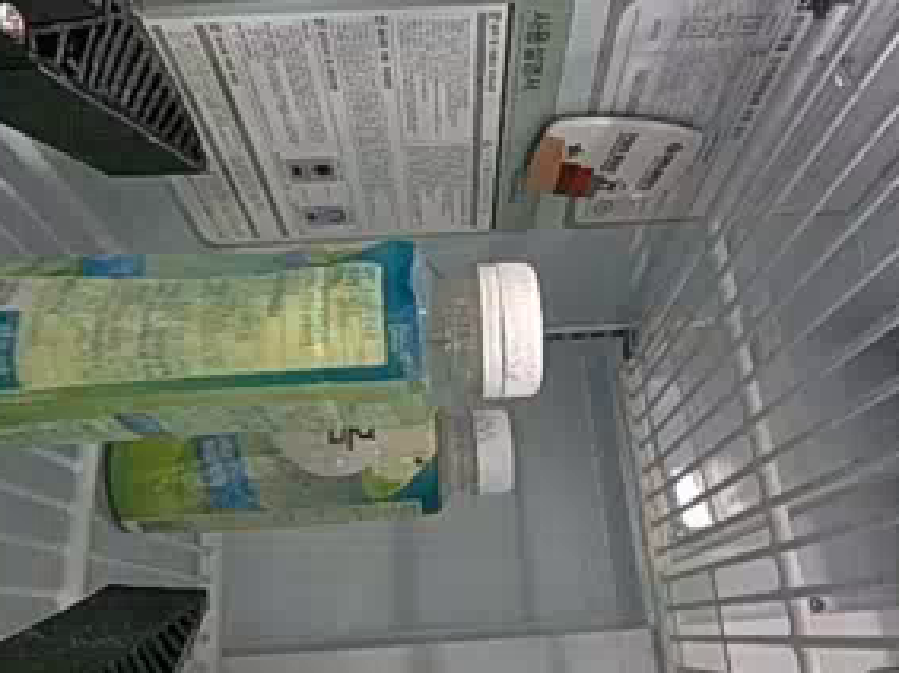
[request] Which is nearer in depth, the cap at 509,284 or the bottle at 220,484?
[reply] The cap
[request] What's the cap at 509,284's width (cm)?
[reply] 1.6 cm
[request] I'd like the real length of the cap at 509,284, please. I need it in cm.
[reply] 3.8 cm
